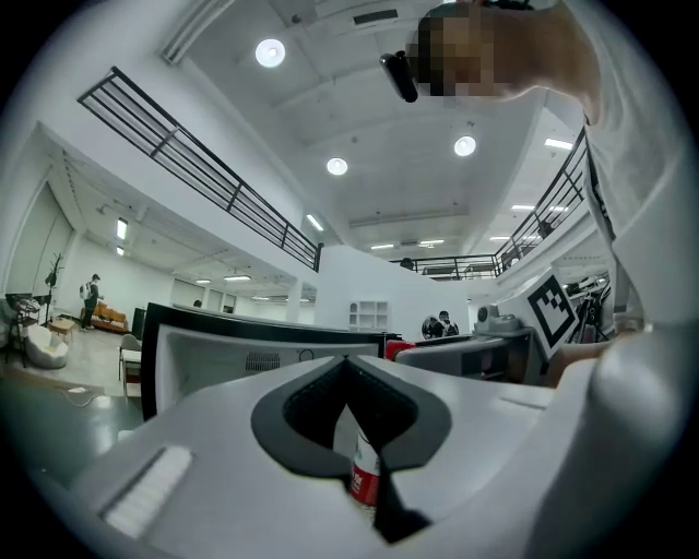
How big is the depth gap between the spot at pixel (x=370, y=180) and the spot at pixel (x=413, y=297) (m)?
1.19m
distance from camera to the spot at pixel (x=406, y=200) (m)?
5.70m
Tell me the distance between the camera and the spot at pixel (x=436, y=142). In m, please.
3.50m
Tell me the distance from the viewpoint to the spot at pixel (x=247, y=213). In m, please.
2.96m
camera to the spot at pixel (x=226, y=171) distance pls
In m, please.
2.39m
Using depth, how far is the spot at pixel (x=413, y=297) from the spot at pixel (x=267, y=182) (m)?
4.57m
